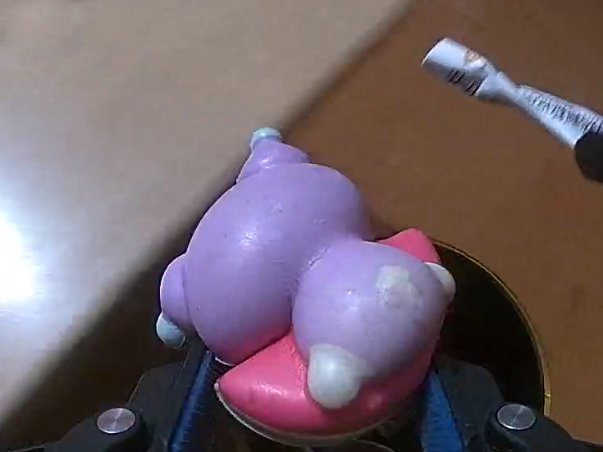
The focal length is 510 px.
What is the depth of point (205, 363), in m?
0.096
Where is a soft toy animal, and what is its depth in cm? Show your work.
Pixel: (283, 257)
Endpoints: (194, 232), (420, 381)
Span in pixels = √((420 − 194)² + (381 − 232)²) = 271 px
Actual span ≈ 5.3 cm
Depth = focal length × actual span ÷ span in pixels = 510 × 5.3 ÷ 271 = 10.0 cm
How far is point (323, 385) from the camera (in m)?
0.078
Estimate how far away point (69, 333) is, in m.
0.142
